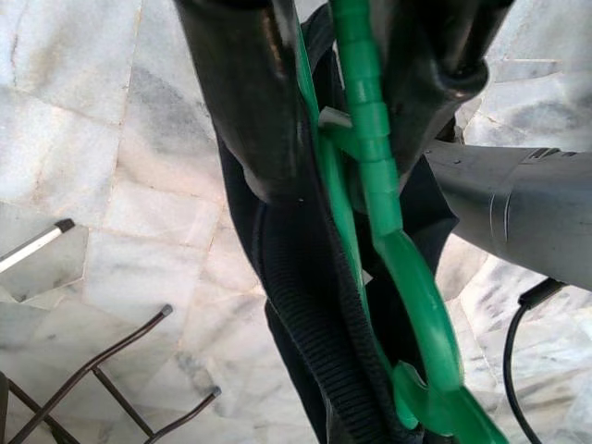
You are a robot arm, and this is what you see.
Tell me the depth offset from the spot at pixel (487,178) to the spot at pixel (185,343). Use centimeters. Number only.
82.8
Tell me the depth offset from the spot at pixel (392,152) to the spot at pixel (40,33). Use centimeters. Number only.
58.0
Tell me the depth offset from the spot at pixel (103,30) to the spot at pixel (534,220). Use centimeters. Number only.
-43.2
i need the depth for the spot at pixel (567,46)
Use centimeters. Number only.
72.6
